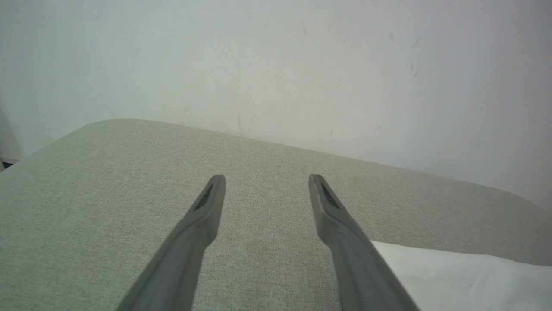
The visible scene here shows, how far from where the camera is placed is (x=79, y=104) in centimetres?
60.6

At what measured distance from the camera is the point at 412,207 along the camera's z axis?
33.1 cm

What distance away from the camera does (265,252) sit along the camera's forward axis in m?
0.216

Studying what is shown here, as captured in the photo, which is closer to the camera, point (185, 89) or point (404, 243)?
point (404, 243)

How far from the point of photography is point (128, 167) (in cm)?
29.5

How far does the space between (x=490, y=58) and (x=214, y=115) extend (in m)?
0.735

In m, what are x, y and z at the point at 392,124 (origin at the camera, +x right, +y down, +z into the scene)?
(0.336, -0.117, 0.600)

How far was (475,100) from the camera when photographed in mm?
553

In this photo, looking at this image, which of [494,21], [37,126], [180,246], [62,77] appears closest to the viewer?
[180,246]

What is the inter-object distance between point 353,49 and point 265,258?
0.514 metres

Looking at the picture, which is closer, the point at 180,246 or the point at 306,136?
the point at 180,246

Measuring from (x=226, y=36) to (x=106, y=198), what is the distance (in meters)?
0.440

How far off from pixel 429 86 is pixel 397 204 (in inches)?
15.78

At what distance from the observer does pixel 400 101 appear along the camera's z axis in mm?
565

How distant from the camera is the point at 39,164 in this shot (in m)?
0.282

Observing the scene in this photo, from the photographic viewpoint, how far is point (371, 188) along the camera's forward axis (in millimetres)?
360

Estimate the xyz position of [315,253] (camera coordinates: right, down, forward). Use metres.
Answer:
(0.043, 0.095, 0.224)

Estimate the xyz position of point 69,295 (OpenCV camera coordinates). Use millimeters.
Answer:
(-162, 103, 157)

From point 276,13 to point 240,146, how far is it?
0.320 meters

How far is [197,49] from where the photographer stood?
0.518 meters

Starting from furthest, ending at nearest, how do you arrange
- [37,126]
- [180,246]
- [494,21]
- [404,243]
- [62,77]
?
[37,126]
[62,77]
[494,21]
[404,243]
[180,246]

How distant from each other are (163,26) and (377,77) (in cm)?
54.0

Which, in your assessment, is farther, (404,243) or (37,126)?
(37,126)
